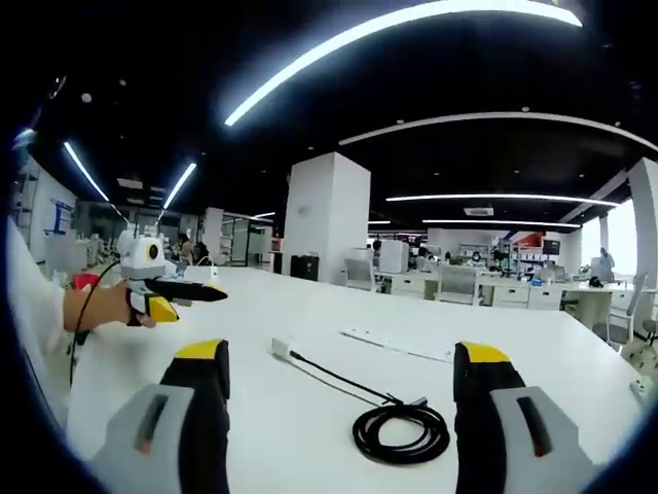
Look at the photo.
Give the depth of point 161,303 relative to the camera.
20.4 cm
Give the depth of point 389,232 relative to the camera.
550.5 cm
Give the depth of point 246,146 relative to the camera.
323.1 cm
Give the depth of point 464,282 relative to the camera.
191.9 cm
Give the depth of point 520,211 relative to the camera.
463.0 cm
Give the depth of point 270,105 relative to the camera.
228.5 cm
